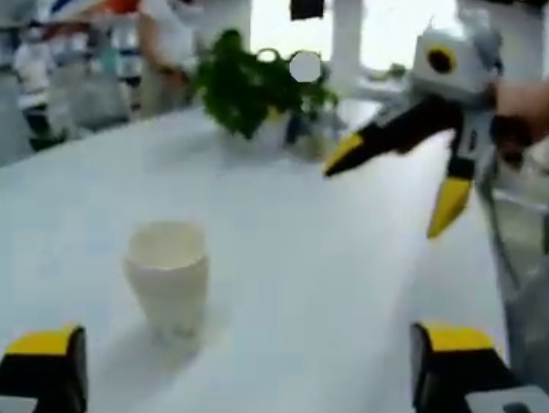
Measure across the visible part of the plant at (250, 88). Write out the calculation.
True size ~ 32.5 cm
Endpoints: (199, 65), (316, 119)
Size in pixels = sqrt((316 - 199)**2 + (119 - 65)**2) = 129 px
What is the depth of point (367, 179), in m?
0.698
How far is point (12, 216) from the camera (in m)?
0.522
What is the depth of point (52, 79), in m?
2.120
